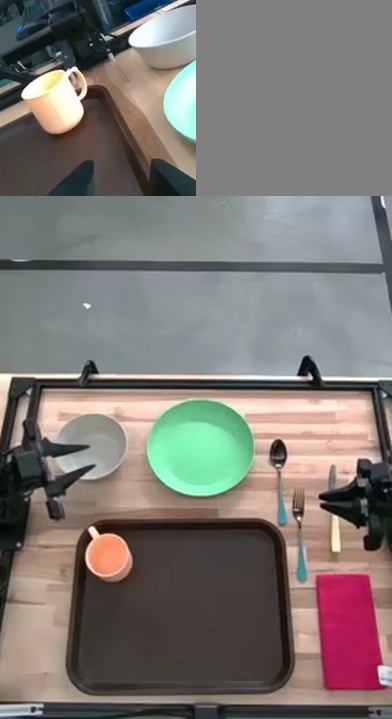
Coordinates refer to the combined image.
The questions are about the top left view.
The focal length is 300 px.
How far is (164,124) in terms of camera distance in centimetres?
44.7

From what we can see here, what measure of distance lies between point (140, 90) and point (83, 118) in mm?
118

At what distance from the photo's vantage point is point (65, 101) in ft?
1.687

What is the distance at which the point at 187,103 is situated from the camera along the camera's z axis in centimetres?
43.8

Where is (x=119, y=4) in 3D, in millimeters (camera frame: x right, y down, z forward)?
(262, -1135, 3731)

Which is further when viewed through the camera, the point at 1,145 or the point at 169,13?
the point at 169,13

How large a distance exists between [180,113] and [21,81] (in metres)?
0.466

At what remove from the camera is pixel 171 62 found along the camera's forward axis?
560 mm

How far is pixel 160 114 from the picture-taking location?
47.0cm

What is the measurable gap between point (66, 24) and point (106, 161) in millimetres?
385

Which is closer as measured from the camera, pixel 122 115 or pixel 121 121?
pixel 121 121

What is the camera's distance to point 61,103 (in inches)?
20.03

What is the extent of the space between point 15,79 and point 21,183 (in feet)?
1.167

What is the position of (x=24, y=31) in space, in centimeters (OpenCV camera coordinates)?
(-26.4, -23.6, 108.7)

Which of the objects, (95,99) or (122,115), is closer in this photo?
(122,115)

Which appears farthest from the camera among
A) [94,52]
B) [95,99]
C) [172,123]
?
[94,52]

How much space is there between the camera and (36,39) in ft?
3.579

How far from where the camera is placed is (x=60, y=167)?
0.457m

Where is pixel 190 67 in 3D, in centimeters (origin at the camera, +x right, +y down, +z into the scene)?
(14.4, -4.8, 47.7)

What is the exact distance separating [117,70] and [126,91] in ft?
0.356

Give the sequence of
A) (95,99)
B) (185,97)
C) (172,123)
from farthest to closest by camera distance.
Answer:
(95,99) → (185,97) → (172,123)

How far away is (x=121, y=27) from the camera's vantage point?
0.952m

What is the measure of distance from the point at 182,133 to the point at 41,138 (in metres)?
0.297
